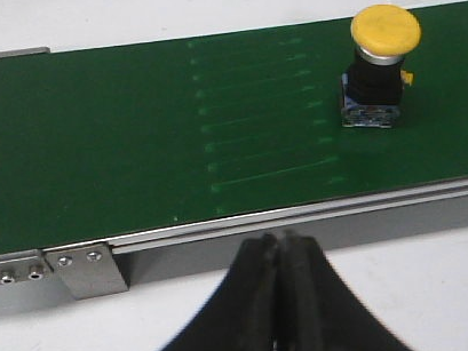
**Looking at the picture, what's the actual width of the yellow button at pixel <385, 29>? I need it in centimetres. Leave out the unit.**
4

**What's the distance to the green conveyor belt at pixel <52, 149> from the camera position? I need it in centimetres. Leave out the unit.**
35

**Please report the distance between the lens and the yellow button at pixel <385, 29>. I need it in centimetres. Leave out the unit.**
30

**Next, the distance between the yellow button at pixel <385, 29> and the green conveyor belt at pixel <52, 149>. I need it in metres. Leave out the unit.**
0.21

